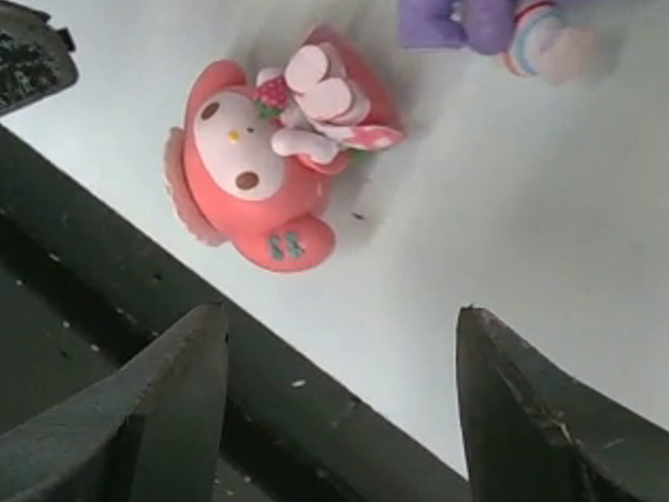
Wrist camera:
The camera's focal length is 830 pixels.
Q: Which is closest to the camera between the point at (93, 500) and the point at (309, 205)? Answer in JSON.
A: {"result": "point at (93, 500)"}
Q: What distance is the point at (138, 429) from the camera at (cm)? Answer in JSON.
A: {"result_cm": 9.1}
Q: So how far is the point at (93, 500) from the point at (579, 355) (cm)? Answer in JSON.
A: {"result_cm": 15.0}
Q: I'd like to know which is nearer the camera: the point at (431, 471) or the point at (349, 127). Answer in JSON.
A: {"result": "point at (349, 127)"}
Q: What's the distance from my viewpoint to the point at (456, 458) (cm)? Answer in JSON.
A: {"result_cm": 21.8}
